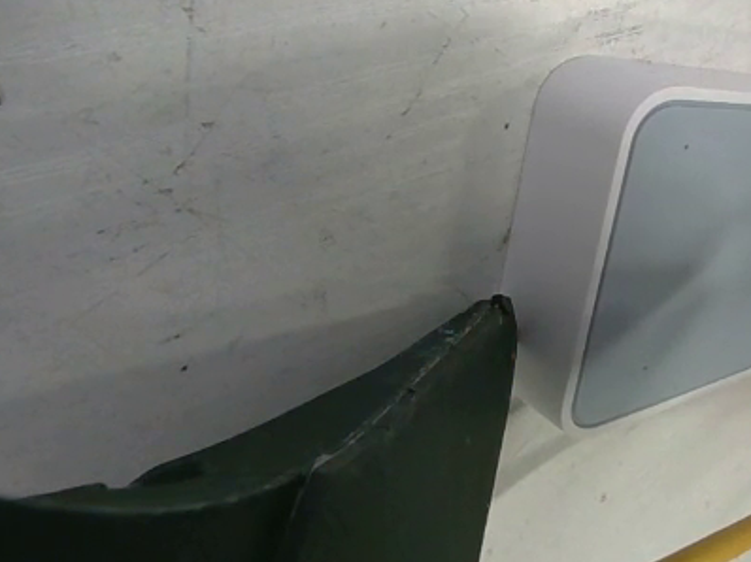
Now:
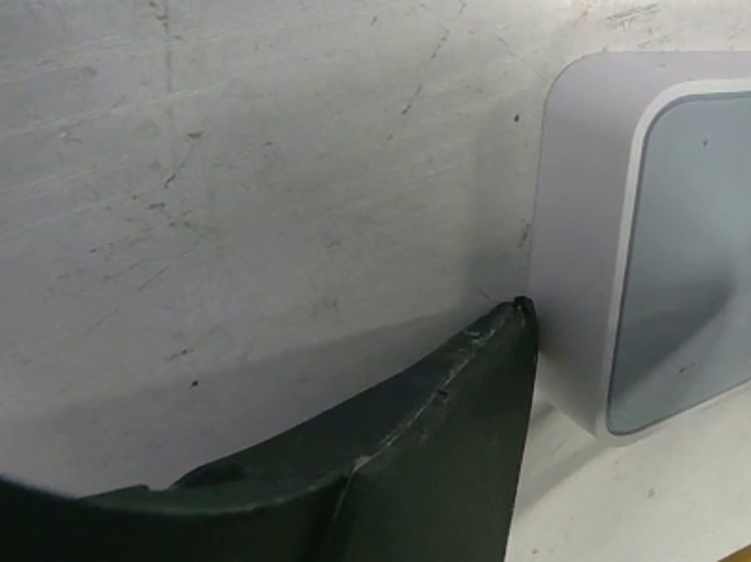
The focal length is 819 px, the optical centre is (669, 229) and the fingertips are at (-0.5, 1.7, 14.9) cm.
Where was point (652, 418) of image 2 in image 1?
[616, 413]
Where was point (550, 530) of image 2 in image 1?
[504, 531]
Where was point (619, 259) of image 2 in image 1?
[598, 257]
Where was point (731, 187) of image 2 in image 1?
[705, 201]
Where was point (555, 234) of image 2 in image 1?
[536, 234]
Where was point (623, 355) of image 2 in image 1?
[593, 353]
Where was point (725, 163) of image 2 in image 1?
[703, 170]
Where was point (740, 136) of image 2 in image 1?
[717, 153]
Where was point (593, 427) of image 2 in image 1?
[559, 420]
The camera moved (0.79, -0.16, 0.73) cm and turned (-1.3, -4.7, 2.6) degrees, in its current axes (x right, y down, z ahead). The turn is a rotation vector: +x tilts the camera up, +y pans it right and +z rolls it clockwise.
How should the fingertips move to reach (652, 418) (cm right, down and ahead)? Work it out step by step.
In image 1: (616, 413)
Lens distortion: small
Without the rotation = (616, 413) rotated by (1.3, 4.7, -2.6) degrees = (691, 394)
Disparity in x = 691 - 652 = 39 px
Pixels from centre = 691 - 669 = 22 px
Depth = (focal length * move right - pixels from centre * move ahead) / disparity = (819 * 0.79 - 22 * 0.73) / 39 = (647.01 - 16.06) / 39 = 630.95 / 39 = 16.2 cm
Right of the camera = (x - centre x) * depth / focal length = (652 - 669) * 16.2 / 819 = -0.3 cm
Down from the camera = (y - centre y) * depth / focal length = (418 - 229) * 16.2 / 819 = 3.7 cm
From the fingertips = (right, down, depth) - fingertips = (-0.3, 3.7, 16.2) - (-0.5, 1.7, 14.9) = (0.2, 2.0, 1.3) cm
Between the fingers? no
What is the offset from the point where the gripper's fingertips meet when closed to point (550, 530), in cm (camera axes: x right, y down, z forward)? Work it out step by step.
In image 1: (504, 531)
Lens distortion: small
Without the rotation = (504, 531) rotated by (1.3, 4.7, -2.6) degrees = (587, 512)
Disparity in x = 587 - 550 = 37 px
Pixels from centre = 587 - 669 = -82 px
Depth = (focal length * move right - pixels from centre * move ahead) / disparity = (819 * 0.79 - (-82) * 0.73) / 37 = (647.01 - (-59.86)) / 37 = 706.87 / 37 = 19.1 cm
Right of the camera = (x - centre x) * depth / focal length = (550 - 669) * 19.1 / 819 = -2.8 cm
Down from the camera = (y - centre y) * depth / focal length = (530 - 229) * 19.1 / 819 = 7.0 cm
From the fingertips = (right, down, depth) - fingertips = (-2.8, 7.0, 19.1) - (-0.5, 1.7, 14.9) = (-2.3, 5.3, 4.2) cm
Between the fingers? no
